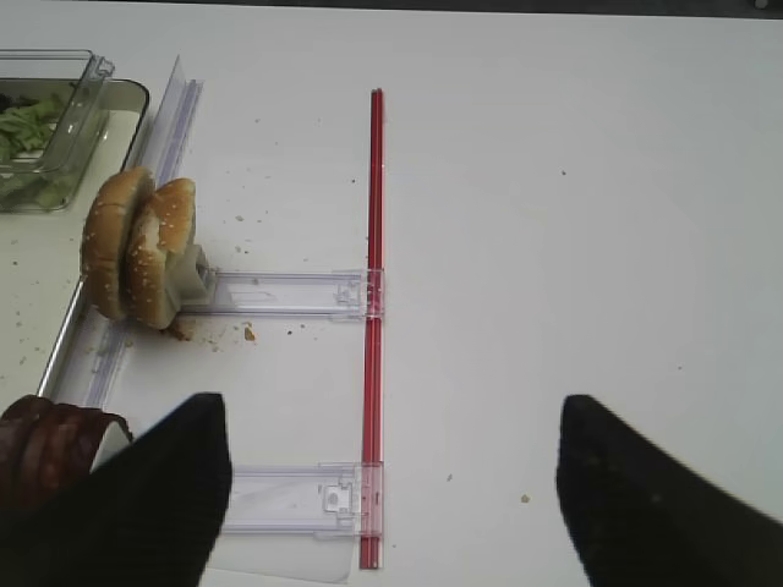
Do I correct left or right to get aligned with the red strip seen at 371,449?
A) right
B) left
B

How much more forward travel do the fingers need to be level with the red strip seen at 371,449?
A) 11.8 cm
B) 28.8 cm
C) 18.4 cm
C

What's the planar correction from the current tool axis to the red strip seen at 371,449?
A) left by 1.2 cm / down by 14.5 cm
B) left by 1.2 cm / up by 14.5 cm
A

